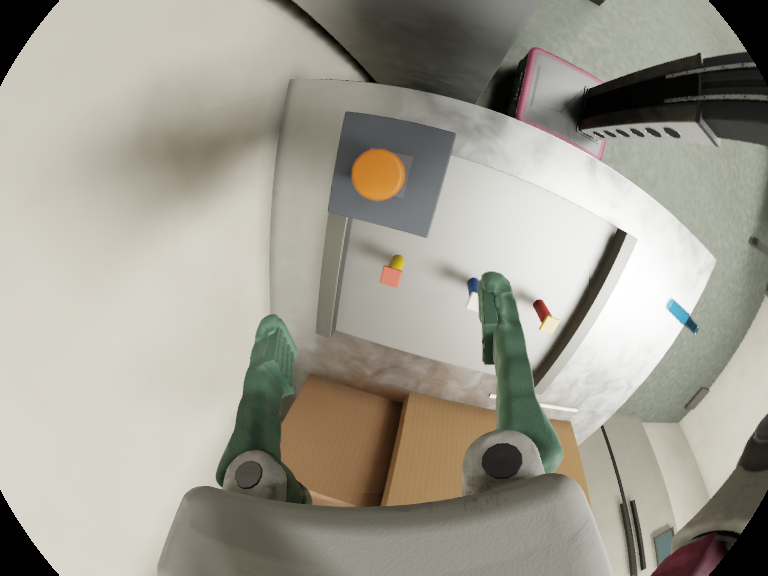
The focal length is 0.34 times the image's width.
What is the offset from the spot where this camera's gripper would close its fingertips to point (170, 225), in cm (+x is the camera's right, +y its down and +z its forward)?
(-22.5, -8.2, 7.2)

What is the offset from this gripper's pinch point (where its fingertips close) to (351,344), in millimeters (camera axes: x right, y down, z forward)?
(-62, 95, 365)

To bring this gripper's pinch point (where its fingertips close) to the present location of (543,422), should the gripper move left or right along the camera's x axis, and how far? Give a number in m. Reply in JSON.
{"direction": "right", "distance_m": 0.042}

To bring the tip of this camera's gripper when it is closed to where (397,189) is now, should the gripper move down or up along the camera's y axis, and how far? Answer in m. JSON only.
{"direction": "up", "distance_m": 0.102}

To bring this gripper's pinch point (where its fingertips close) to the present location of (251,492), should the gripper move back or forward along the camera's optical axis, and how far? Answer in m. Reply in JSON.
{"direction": "back", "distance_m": 0.089}

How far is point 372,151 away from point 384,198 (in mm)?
44

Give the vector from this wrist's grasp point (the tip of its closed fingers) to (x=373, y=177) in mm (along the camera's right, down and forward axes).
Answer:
(-7, -113, 82)

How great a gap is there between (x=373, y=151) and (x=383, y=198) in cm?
4.4

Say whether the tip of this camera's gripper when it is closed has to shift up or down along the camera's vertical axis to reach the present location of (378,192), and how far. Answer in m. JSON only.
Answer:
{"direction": "up", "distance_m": 0.100}

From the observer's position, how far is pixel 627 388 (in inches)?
16.42

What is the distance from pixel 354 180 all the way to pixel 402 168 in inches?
1.76

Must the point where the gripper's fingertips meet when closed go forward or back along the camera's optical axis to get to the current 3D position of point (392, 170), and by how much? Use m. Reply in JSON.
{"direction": "forward", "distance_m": 0.076}

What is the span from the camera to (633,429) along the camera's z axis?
4.577 feet

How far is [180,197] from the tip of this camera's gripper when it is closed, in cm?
25.4

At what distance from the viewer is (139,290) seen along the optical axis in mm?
183

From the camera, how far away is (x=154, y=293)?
0.675 feet

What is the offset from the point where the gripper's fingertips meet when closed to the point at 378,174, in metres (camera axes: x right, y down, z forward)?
(-0.003, -0.115, 0.080)

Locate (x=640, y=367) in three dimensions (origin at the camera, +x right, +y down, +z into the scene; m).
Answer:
(0.607, 0.188, 0.384)

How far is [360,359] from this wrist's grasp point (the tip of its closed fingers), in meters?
0.40

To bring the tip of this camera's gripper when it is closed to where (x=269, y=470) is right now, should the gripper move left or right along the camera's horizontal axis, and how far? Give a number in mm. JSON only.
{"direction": "left", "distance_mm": 28}
